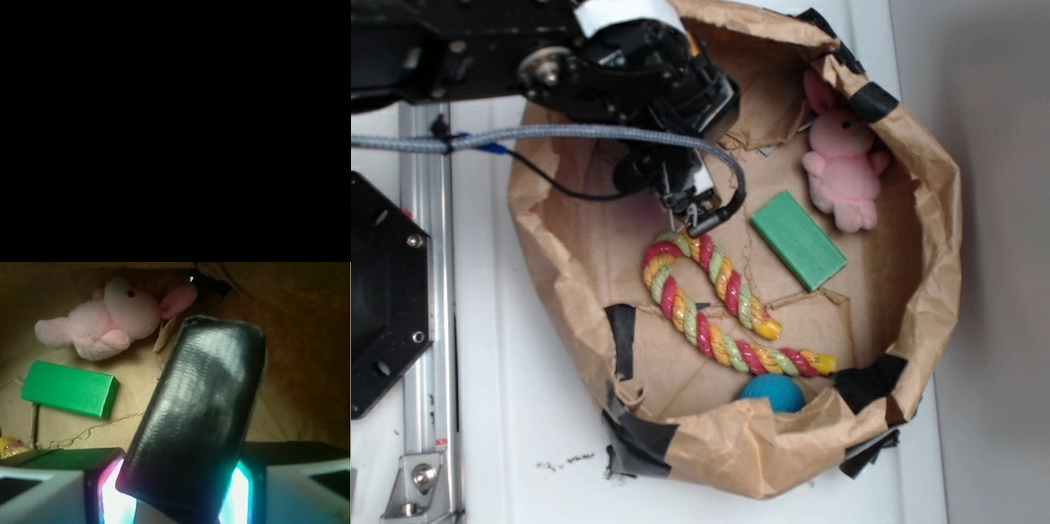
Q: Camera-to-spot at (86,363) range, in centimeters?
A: 14 centimetres
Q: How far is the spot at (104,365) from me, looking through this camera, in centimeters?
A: 14 centimetres
